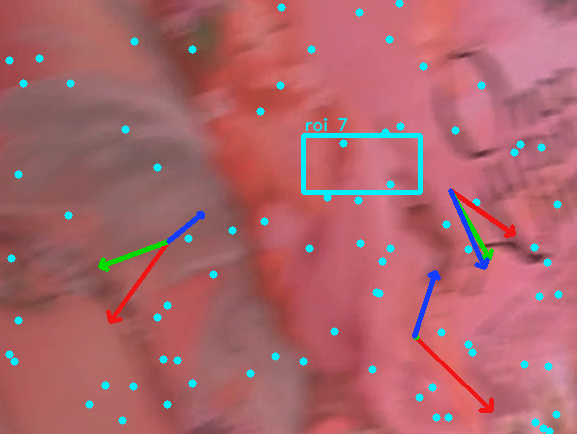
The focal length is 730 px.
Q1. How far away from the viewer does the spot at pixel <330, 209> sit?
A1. 15.5 centimeters.

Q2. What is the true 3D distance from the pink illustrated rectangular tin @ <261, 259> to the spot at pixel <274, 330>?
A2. 1.4 centimeters.

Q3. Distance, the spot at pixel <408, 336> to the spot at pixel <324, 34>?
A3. 6.8 centimeters.

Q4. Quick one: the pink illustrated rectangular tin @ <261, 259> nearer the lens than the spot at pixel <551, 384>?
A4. Yes.

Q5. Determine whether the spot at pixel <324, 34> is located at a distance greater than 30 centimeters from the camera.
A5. No.

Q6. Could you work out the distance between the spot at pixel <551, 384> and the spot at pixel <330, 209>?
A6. 8.7 centimeters.

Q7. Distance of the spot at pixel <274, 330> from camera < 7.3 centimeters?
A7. No.

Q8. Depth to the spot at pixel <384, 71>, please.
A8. 16.9 centimeters.

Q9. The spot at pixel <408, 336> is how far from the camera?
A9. 16.5 centimeters.

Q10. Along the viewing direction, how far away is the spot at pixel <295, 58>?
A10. 15.4 centimeters.

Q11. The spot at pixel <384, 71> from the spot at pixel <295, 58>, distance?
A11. 2.5 centimeters.

